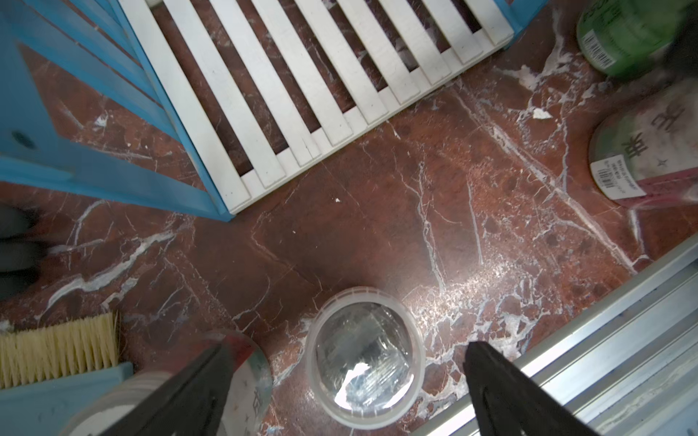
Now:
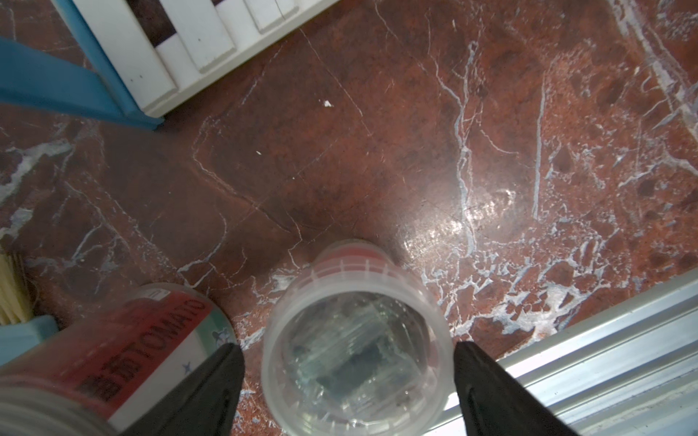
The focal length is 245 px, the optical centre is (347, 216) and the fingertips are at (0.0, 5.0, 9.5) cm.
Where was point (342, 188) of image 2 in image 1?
[349, 251]
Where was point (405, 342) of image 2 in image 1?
[394, 339]
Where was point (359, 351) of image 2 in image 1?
[366, 347]
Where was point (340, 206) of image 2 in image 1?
[348, 264]
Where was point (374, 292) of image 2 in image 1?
[373, 303]
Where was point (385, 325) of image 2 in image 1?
[381, 328]
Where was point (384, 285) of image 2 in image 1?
[378, 298]
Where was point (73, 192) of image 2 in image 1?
[169, 264]
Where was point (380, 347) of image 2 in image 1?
[379, 343]
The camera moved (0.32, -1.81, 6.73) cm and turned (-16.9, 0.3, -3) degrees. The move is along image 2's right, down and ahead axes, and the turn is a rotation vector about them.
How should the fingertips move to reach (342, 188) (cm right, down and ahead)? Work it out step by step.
Match in image 1: (349, 251)
Lens distortion: small, but non-square pixels can throw off triangulation
Estimated depth ≈ 13.7 cm
Right of the camera = (x - centre x) × depth / focal length = (342 - 347) × 13.7 / 245 = -0.3 cm
Down from the camera = (y - centre y) × depth / focal length = (188 - 216) × 13.7 / 245 = -1.6 cm
Offset = (right, down, depth) - fingertips = (-0.3, -1.6, 13.7) - (0.0, 5.0, 9.5) = (-0.3, -6.6, 4.2) cm
Between the fingers? no
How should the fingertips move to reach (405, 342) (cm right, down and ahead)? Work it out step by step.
Match in image 1: (394, 339)
Lens distortion: small
Corrected for the turn = (394, 339) rotated by (16.9, -0.3, 3) degrees = (384, 260)
Parallax in y = 260 - 342 = -82 px
Pixels from centre = 260 - 216 = 44 px
Depth = (focal length × move down - pixels from centre × move ahead) / parallax = (245 × (-1.81) - 44 × 6.73) / (-82) = (-443.45 - 296.12) / (-82) = -739.57 / (-82) = 9.0 cm
Right of the camera ≈ 2.1 cm
Down from the camera ≈ 4.3 cm
Offset = (right, down, depth) - fingertips = (2.1, 4.3, 9.0) - (0.0, 5.0, 9.5) = (2.1, -0.7, -0.5) cm
Between the fingers? maybe
